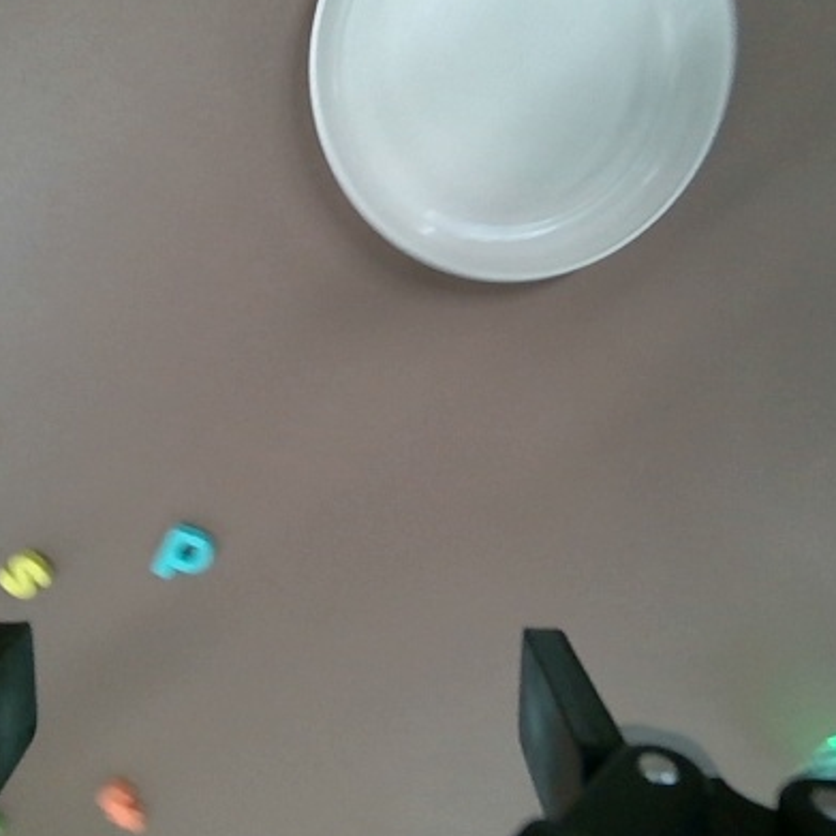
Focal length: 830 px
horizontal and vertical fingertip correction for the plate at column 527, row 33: right: 10.3 cm, up: 18.1 cm
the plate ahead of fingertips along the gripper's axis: 25.0 cm
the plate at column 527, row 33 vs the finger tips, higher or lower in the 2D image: higher
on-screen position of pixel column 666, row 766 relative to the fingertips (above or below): below
